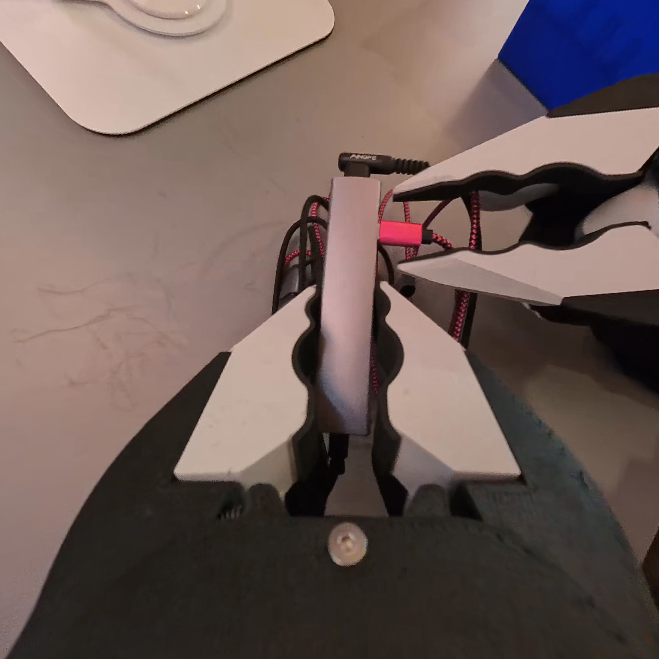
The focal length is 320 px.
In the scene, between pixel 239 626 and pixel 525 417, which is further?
pixel 525 417

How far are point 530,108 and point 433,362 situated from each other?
349mm

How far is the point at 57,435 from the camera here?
0.19 metres

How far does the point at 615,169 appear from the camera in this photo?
11.3 centimetres

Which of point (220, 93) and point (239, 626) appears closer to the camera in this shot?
point (239, 626)

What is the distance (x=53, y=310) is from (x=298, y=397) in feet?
0.63

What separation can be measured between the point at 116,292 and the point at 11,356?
2.37 inches

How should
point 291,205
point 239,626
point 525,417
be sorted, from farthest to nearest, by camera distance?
point 291,205 > point 525,417 > point 239,626

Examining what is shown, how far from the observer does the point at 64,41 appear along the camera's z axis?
0.22 meters

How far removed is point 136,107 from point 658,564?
54.7 cm

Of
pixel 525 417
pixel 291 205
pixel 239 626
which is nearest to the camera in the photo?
pixel 239 626

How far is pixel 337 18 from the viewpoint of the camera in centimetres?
27.2

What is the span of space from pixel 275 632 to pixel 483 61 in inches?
16.63

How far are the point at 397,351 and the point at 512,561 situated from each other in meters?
0.06

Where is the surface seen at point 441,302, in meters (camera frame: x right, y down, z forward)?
(0.088, -0.021, 0.241)

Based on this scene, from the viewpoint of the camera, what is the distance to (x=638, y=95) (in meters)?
0.11

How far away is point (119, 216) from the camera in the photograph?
0.697ft

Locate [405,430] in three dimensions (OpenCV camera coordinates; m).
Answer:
(0.017, 0.022, 0.070)

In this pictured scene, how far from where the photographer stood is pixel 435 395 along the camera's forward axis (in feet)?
0.26

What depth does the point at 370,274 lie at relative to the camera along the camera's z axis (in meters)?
0.12

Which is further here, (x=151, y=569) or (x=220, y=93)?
(x=220, y=93)

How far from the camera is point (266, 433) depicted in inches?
2.84

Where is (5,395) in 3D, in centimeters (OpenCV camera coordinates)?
(-17.1, 3.5, 18.6)
